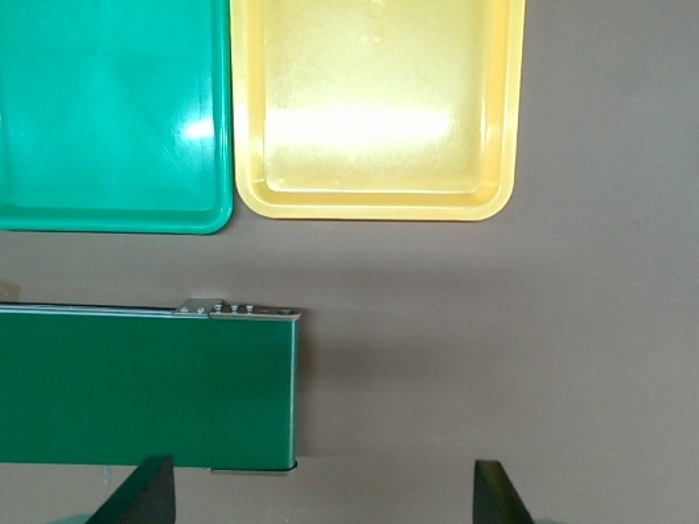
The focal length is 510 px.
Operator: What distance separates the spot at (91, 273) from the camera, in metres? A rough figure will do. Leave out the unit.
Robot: 0.53
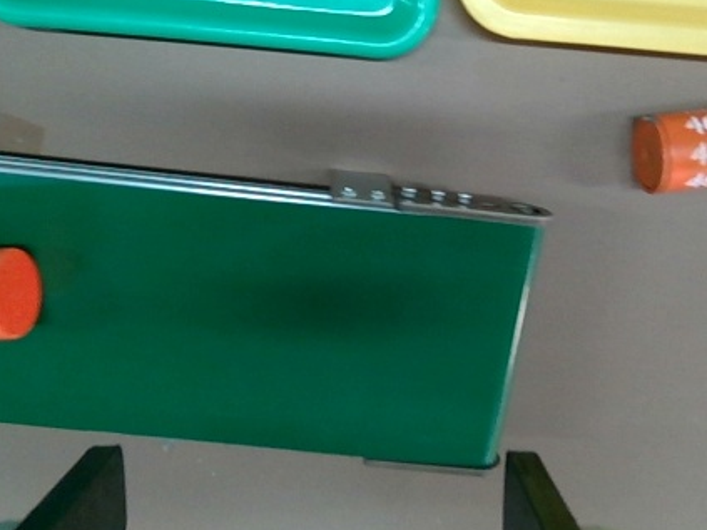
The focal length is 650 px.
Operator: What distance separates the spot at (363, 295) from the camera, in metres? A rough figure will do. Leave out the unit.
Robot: 0.34
